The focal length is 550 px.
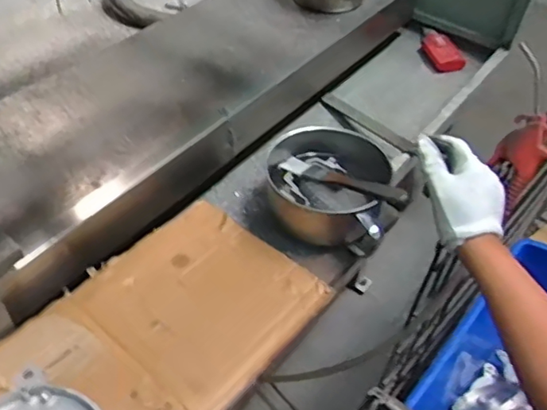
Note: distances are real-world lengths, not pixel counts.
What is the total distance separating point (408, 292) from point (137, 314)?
3.626 ft

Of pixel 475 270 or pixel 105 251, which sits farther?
pixel 105 251

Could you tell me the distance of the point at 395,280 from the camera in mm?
1549

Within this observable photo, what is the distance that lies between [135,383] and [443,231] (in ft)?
1.115

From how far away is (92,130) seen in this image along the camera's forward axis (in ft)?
2.314

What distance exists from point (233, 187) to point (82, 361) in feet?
0.966

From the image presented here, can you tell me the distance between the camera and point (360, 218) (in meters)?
0.599

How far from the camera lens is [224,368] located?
21.18 inches

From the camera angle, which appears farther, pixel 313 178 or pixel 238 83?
pixel 238 83

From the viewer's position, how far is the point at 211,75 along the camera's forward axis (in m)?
0.791

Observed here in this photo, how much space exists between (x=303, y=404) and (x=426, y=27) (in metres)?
0.895

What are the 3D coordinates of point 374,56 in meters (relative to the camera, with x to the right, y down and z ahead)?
(0.200, -0.296, 1.096)

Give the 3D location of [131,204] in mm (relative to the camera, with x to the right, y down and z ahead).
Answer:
(-168, 0, 648)

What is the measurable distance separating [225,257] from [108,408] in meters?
0.209

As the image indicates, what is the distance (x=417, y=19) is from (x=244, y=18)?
15.90 inches

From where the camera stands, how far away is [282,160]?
710 mm

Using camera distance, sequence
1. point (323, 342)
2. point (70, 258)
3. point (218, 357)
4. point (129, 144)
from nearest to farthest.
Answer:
1. point (218, 357)
2. point (70, 258)
3. point (129, 144)
4. point (323, 342)

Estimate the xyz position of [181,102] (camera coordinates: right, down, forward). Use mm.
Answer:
(-127, -142, 759)

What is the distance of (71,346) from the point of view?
549mm

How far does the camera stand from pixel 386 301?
155.9cm

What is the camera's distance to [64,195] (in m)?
0.616

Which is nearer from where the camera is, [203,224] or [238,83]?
[203,224]

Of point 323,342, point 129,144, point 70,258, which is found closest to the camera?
point 70,258
